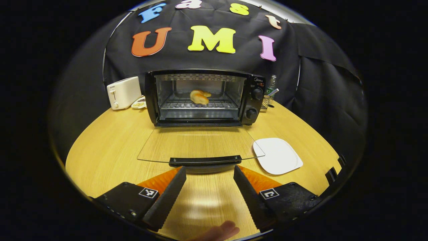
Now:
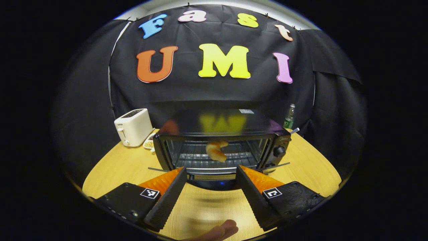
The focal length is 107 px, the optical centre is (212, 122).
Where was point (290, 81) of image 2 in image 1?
[273, 59]
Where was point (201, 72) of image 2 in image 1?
[190, 47]
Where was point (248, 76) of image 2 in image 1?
[233, 51]
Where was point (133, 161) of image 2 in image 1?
[121, 120]
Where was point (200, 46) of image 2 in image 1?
[191, 27]
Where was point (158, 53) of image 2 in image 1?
[153, 33]
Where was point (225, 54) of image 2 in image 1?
[213, 33]
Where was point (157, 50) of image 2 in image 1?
[153, 31]
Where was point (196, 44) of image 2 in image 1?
[188, 26]
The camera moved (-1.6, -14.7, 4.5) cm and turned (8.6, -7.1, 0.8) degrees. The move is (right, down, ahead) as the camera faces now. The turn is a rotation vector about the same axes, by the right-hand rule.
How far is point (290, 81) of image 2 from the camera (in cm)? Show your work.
Match in image 1: (273, 59)
Lens distortion: too large to triangulate
Depth by eye ≈ 61.4 cm
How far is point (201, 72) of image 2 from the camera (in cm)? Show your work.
Match in image 1: (190, 47)
Lens distortion: too large to triangulate
Depth by eye ≈ 61.3 cm
